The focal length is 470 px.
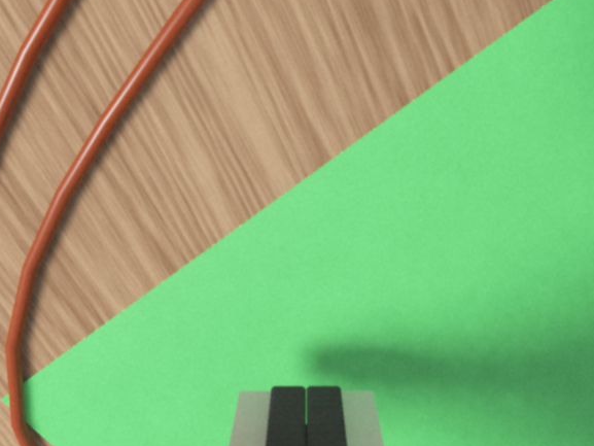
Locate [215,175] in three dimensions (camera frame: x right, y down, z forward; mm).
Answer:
(-18, -11, 106)

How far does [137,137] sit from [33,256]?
0.038 metres

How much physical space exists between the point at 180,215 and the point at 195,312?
0.083ft

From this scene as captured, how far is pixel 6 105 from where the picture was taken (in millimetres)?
99

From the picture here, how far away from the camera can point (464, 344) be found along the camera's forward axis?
0.118 meters

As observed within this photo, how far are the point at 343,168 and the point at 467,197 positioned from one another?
0.094ft

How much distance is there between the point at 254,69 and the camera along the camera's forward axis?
9.8 cm

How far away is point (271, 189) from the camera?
10.7 centimetres

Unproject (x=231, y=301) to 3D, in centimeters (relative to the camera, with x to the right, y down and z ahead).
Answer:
(-1.6, 1.9, 11.6)

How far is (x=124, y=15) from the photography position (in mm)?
96

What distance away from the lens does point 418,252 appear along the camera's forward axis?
110 millimetres

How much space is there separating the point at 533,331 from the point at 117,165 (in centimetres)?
10.6

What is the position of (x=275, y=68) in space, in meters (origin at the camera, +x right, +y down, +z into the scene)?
(-0.004, -0.032, 0.098)

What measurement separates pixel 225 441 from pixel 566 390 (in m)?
0.091

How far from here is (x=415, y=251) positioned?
0.110m

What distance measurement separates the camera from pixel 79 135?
104 mm

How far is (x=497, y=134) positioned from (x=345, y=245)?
4.1 centimetres

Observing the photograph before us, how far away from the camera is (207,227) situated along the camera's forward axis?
11.0 centimetres
